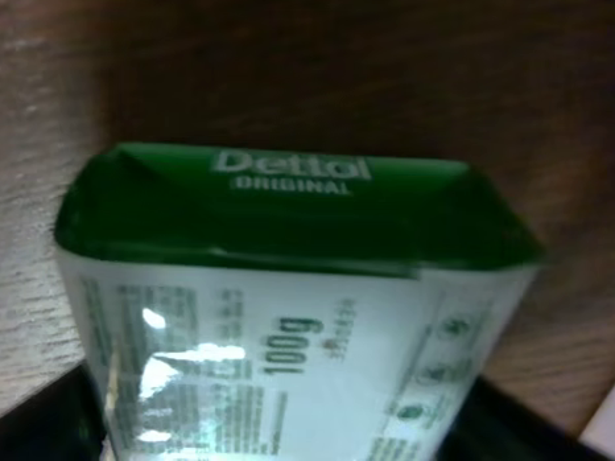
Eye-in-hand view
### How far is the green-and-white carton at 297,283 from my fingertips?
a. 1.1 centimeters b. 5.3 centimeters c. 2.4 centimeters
b

